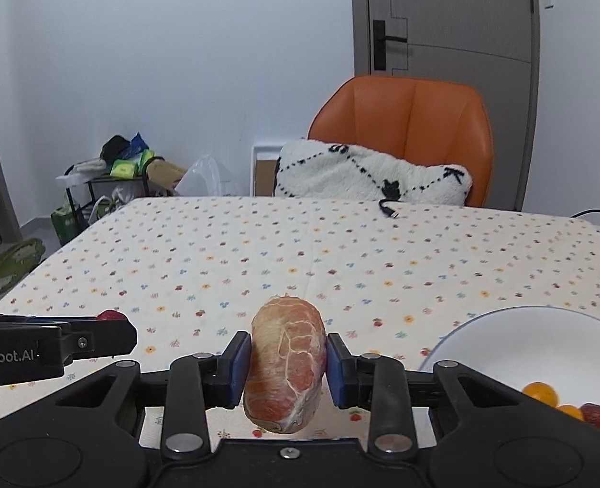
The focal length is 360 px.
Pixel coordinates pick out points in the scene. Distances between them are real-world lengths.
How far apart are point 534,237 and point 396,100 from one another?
0.605m

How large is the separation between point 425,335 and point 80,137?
228.7cm

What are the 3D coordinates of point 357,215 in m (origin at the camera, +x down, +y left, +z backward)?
(-0.035, -0.072, -0.439)

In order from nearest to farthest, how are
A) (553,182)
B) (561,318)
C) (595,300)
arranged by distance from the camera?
(561,318), (595,300), (553,182)

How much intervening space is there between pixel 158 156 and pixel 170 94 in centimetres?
35.9

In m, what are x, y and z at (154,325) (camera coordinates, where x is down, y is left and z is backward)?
(0.066, 0.119, -0.269)

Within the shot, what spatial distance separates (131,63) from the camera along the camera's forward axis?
1.593 m

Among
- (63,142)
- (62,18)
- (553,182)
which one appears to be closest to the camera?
(553,182)

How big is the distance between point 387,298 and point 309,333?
0.171m

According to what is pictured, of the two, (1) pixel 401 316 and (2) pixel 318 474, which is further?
(1) pixel 401 316

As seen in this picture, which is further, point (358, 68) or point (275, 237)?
point (358, 68)

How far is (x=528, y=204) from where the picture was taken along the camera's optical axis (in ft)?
4.938

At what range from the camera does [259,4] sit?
4.528ft

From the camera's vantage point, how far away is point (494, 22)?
1210 mm

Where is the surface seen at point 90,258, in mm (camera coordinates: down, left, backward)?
(16, 246, -368)

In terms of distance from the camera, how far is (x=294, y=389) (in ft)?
0.377

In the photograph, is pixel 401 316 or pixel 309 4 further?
pixel 309 4

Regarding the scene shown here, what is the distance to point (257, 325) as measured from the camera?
144mm

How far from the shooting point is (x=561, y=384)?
17.6 centimetres

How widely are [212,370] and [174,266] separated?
271 mm

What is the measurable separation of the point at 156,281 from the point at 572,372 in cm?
36.0

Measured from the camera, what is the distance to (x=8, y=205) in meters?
1.996

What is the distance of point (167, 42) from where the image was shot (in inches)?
59.83
